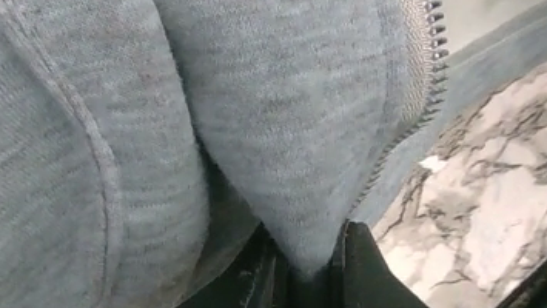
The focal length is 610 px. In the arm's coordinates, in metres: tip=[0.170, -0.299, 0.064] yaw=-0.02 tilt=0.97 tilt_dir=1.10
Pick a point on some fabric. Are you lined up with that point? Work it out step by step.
Fabric: at (171, 45)
Where the gripper would land, going straight down: (231, 213)
Gap right in the picture ≈ -0.046 m
Gap up in the picture ≈ 0.039 m
Picture right, in the arm's axes = (cos(yaw), sin(yaw)) = (cos(-0.02), sin(-0.02)) = (1.000, -0.020)
Picture up, in the arm's axes = (-sin(yaw), cos(yaw)) = (0.020, 1.000)
Move = gap right × picture right + gap up × picture up = -0.046 × (1.000, -0.020) + 0.039 × (0.020, 1.000) = (-0.045, 0.040) m
New position = tip + move = (0.170, -0.299) + (-0.045, 0.040) = (0.125, -0.259) m
Length of the move = √((-0.045)² + 0.040²) = 0.060 m
Lined up (within 0.02 m)? 0.060 ≥ 0.02, so no
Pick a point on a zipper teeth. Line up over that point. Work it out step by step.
Zipper teeth: at (432, 16)
Where the gripper would land, going straight down: (231, 213)
Gap right in the picture ≈ 0.000 m
Gap up in the picture ≈ 0.047 m
Picture right, in the arm's axes = (cos(yaw), sin(yaw)) = (cos(-0.02), sin(-0.02)) = (1.000, -0.020)
Picture up, in the arm's axes = (-sin(yaw), cos(yaw)) = (0.020, 1.000)
Move = gap right × picture right + gap up × picture up = 0.000 × (1.000, -0.020) + 0.047 × (0.020, 1.000) = (0.001, 0.047) m
New position = tip + move = (0.170, -0.299) + (0.001, 0.047) = (0.171, -0.252) m
Length of the move = √(0.001² + 0.047²) = 0.047 m
Lined up to begin with (within 0.02 m)? 0.047 ≥ 0.02, so no
